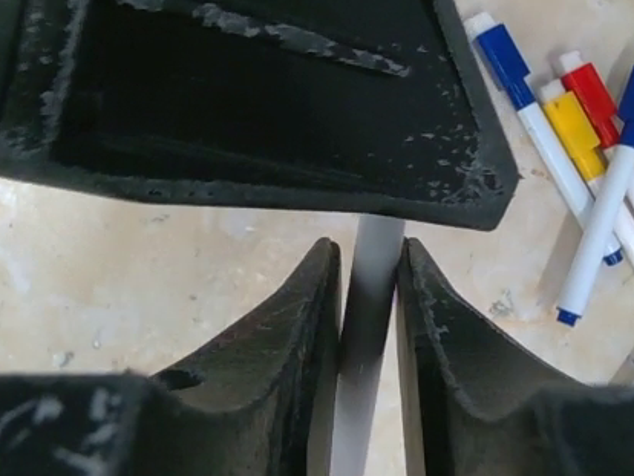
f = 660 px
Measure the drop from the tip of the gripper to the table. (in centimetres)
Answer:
The drop is 11.4 centimeters.
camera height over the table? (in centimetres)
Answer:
The camera is at 26.4 centimeters.
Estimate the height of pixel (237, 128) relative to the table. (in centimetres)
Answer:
It's 17.1 centimeters up.
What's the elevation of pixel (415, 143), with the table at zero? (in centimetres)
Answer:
It's 15.9 centimeters up.
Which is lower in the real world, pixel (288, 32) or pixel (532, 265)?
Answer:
It's pixel (532, 265).
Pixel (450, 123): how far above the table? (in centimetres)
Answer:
Its height is 15.8 centimeters.
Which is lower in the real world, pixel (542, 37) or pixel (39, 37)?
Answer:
Pixel (542, 37) is lower.
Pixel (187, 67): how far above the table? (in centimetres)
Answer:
It's 17.7 centimeters up.
